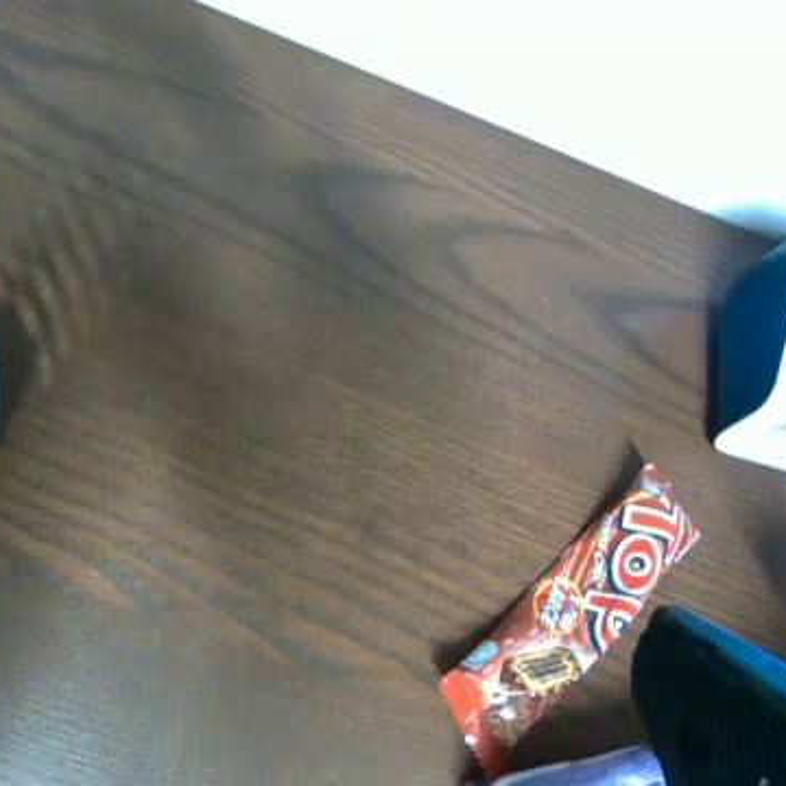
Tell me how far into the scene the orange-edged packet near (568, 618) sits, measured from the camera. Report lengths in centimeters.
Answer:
The distance from the camera to the orange-edged packet near (568, 618) is 34.4 cm.
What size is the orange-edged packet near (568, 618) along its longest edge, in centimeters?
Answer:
Judging from the image, the orange-edged packet near (568, 618) is about 16.2 cm long.
